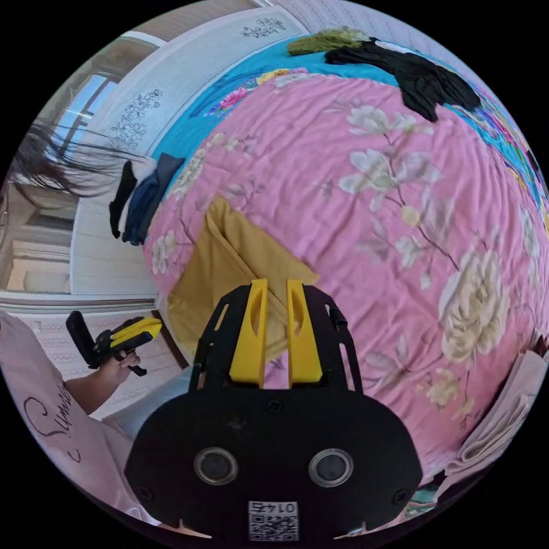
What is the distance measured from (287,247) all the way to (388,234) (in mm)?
134

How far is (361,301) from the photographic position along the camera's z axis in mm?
178

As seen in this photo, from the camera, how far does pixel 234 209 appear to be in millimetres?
253

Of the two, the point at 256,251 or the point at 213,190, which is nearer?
the point at 256,251

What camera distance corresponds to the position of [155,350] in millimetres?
1023

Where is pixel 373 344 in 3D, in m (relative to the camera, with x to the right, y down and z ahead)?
(0.122, 0.079, 0.167)

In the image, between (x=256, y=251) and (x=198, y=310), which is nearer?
(x=256, y=251)

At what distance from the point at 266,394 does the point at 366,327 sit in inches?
6.76

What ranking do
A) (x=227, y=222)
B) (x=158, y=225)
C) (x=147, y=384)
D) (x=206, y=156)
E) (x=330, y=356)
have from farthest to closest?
(x=147, y=384)
(x=158, y=225)
(x=206, y=156)
(x=227, y=222)
(x=330, y=356)

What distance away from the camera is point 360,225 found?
0.586 ft

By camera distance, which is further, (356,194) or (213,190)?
(213,190)

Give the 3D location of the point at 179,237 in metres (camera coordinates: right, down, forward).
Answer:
(-0.211, -0.095, 0.311)

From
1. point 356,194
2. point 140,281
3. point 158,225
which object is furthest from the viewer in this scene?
point 140,281

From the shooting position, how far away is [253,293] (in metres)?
0.101

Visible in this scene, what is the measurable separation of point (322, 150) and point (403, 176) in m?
0.126

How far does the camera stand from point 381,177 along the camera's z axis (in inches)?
6.40

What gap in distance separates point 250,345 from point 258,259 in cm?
16.3

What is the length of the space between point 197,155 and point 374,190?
463mm

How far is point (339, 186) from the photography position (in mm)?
187

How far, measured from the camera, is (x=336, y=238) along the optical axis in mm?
191

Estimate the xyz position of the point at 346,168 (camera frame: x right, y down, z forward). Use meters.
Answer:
(0.101, -0.159, 0.182)

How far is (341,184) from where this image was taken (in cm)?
18.6

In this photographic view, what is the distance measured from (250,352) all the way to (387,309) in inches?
6.97
